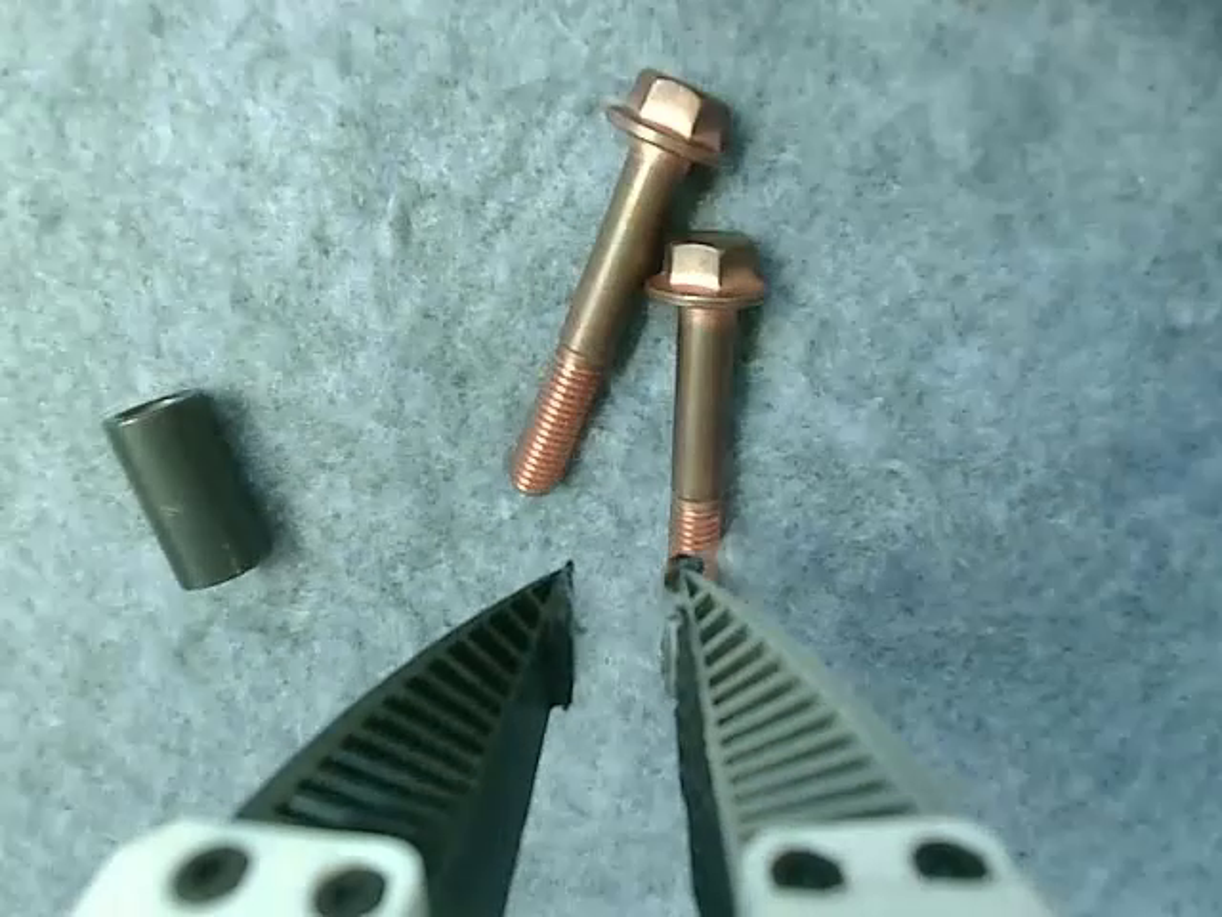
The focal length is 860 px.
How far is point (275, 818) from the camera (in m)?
0.081
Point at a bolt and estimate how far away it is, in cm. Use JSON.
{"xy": [673, 123], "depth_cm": 12.7}
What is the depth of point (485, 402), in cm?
16.0
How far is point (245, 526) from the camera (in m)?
0.164
